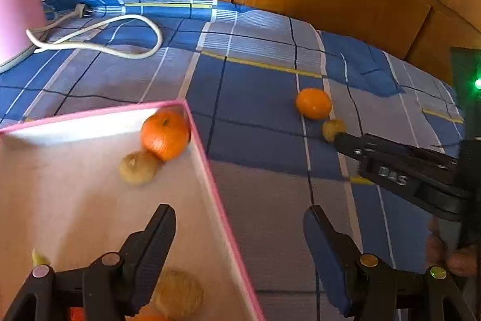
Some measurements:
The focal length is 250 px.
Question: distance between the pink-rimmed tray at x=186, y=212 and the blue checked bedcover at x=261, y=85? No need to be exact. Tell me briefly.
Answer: The distance is about 0.18 m.

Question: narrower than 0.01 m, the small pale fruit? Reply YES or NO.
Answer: NO

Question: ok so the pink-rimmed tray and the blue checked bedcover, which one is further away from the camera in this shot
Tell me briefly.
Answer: That would be the blue checked bedcover.

